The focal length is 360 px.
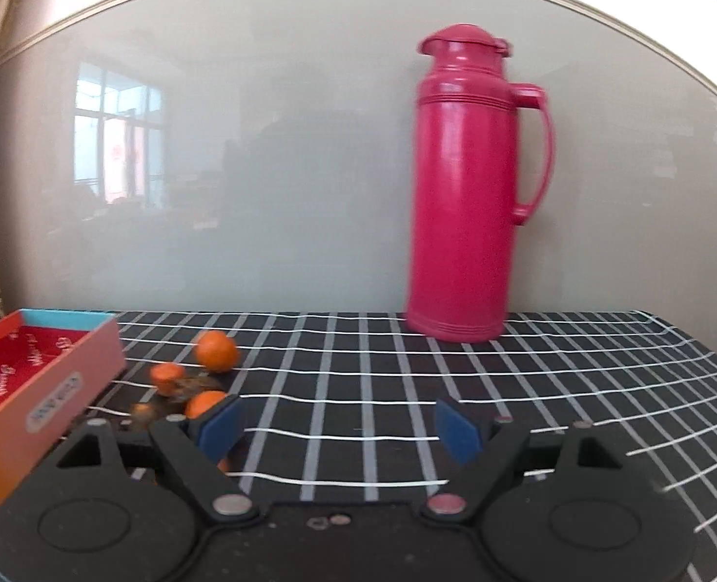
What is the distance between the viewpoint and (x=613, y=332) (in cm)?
43.5

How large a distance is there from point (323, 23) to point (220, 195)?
0.29 metres

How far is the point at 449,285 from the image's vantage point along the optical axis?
1.314 ft

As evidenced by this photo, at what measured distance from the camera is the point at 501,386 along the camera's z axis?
12.32 inches

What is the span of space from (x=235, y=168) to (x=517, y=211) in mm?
365

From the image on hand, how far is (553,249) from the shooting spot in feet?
1.66

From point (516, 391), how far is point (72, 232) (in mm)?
671

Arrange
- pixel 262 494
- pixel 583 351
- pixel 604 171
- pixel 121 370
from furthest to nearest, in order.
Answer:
pixel 604 171
pixel 583 351
pixel 121 370
pixel 262 494

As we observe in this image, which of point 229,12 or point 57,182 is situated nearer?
point 229,12

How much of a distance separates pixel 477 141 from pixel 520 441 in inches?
13.79

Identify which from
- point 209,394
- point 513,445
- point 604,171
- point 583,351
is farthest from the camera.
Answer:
point 604,171

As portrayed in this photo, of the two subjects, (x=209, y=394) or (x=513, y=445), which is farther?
(x=209, y=394)

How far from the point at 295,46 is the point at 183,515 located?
1.737 ft

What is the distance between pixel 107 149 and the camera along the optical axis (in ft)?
1.43

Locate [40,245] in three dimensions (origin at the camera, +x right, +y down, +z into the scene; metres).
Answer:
(-0.569, -0.096, 0.464)

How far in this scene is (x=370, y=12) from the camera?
1.320ft

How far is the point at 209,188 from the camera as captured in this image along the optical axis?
0.46 metres

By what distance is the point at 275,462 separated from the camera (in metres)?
0.21

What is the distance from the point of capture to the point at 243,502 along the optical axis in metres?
0.05

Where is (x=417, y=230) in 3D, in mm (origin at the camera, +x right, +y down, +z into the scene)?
(69, -72, 424)

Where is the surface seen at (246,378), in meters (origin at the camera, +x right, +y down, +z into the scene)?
(-0.102, 0.080, 0.315)

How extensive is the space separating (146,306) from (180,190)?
0.19 m

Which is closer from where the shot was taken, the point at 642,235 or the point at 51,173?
the point at 51,173
